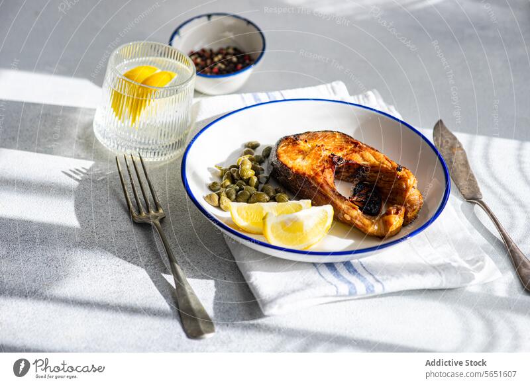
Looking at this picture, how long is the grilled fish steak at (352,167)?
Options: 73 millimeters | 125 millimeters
125 millimeters
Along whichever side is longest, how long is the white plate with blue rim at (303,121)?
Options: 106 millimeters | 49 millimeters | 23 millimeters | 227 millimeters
227 millimeters
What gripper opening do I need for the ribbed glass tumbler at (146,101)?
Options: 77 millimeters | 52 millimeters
77 millimeters
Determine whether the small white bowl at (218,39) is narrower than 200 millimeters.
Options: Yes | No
Yes
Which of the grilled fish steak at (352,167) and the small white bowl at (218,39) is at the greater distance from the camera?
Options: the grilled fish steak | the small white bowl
the small white bowl
